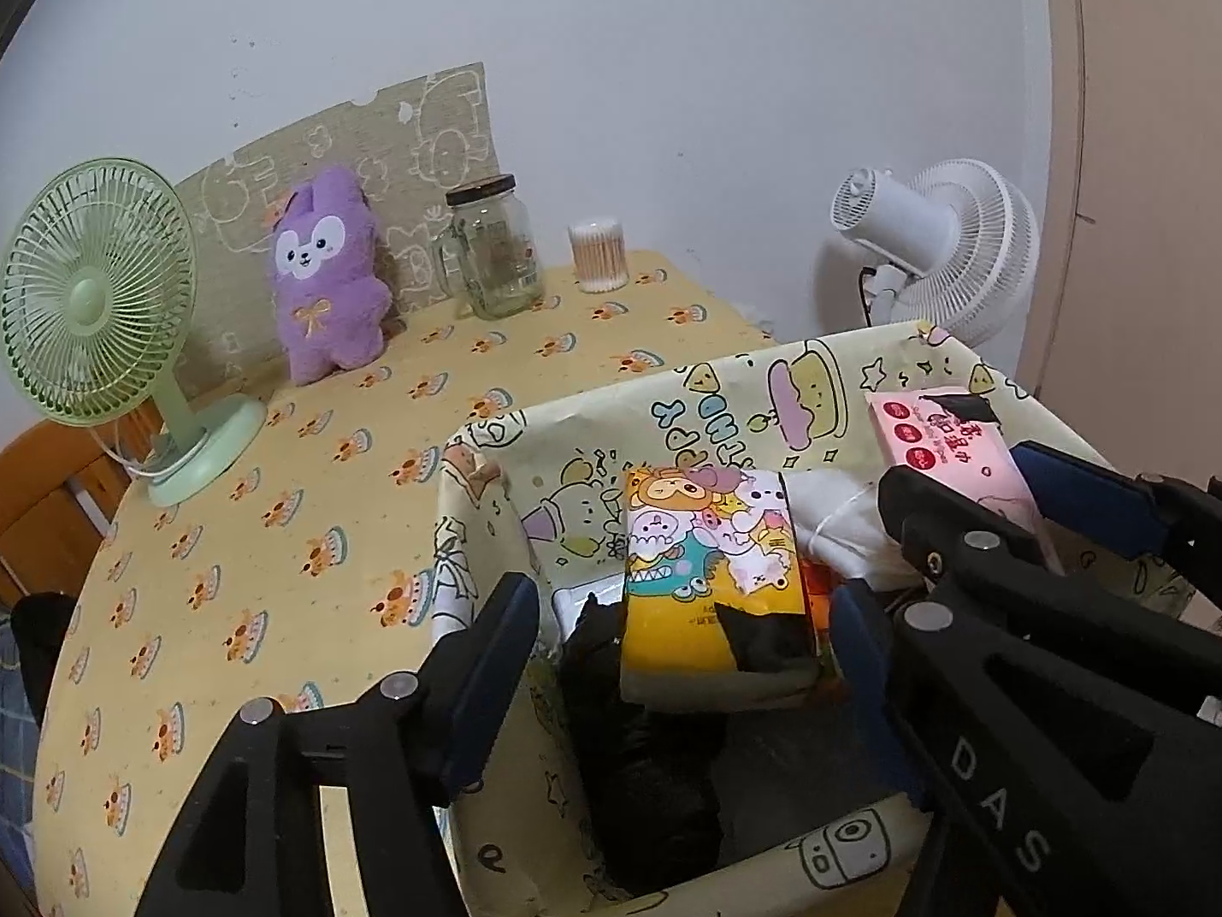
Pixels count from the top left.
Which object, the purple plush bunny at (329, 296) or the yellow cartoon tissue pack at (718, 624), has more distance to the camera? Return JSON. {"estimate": "purple plush bunny"}
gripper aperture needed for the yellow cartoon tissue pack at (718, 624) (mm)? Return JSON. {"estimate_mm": 47}
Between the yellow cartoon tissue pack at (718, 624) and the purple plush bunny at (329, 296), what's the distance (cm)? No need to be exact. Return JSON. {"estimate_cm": 51}
